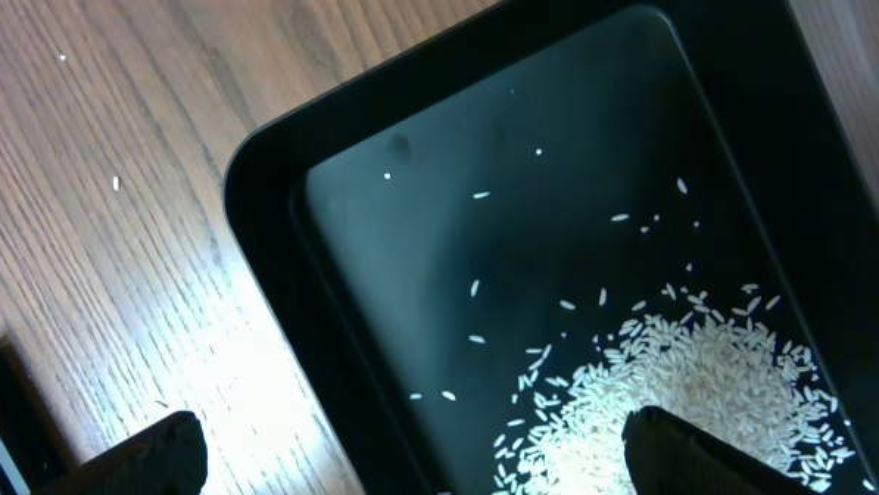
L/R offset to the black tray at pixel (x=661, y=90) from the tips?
It's 0.096 meters right.
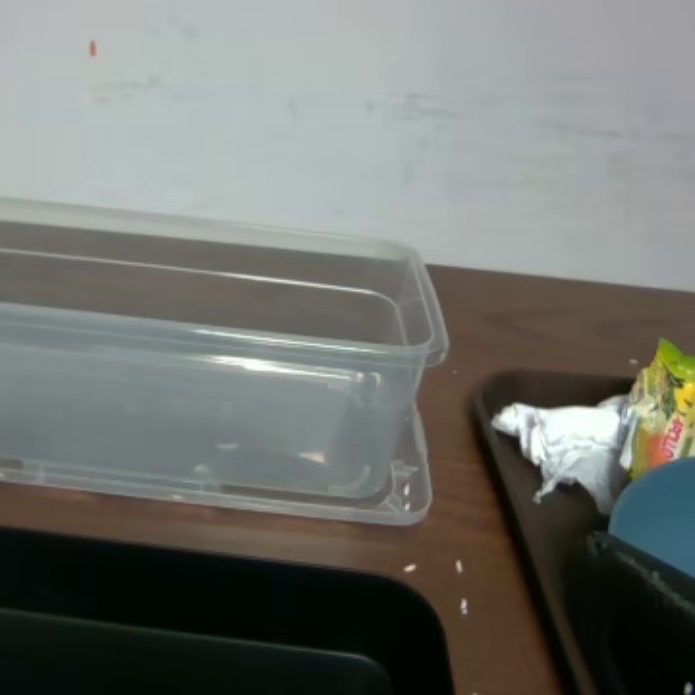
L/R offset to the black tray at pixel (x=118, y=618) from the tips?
It's 0.063 meters left.
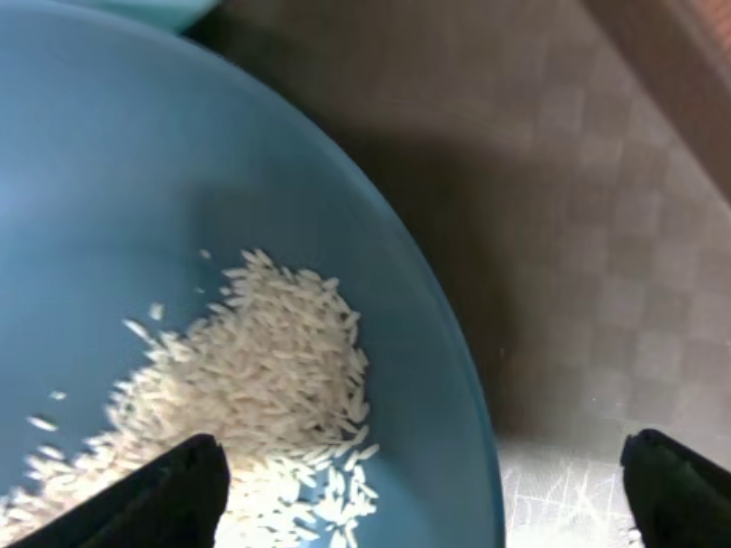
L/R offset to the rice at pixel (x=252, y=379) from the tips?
It's 0.044 meters left.
